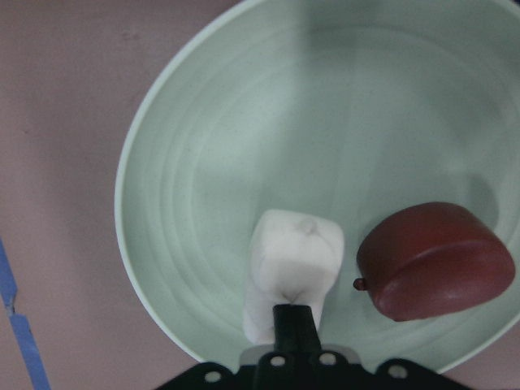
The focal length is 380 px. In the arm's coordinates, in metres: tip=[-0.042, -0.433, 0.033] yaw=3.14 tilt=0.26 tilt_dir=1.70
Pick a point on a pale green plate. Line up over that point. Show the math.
Pale green plate: pixel (344, 111)
Going straight down, the gripper lands at: (283, 278)
Offset right in the image ≈ 0.026 m
Offset up in the image ≈ 0.086 m
Image right, in the arm's axes = (cos(yaw), sin(yaw)) = (cos(3.14), sin(3.14)) = (-1.000, 0.002)
Image up, in the arm's axes = (-sin(yaw), cos(yaw)) = (-0.002, -1.000)
Move = offset right × image right + offset up × image up = 0.026 × (-1.000, 0.002) + 0.086 × (-0.002, -1.000) = (-0.026, -0.086) m
Goal = tip + move = (-0.042, -0.433) + (-0.026, -0.086) = (-0.068, -0.519) m
Distance to move = √((-0.026)² + (-0.086)²) = 0.090 m
Already lined up (within 0.02 m)? 0.090 ≥ 0.02, so no
